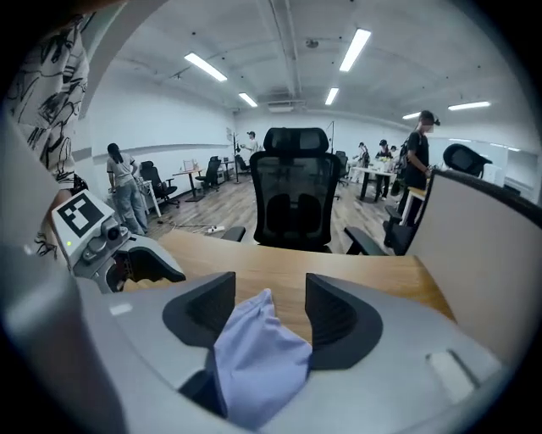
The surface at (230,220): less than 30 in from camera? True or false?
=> false
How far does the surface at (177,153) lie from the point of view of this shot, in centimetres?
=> about 299.4 cm
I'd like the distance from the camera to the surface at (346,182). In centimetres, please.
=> about 423.3 cm
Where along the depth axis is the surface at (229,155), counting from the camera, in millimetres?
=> about 5509 mm
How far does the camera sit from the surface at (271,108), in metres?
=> about 4.381 m
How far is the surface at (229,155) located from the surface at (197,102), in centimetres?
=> about 262.9 cm
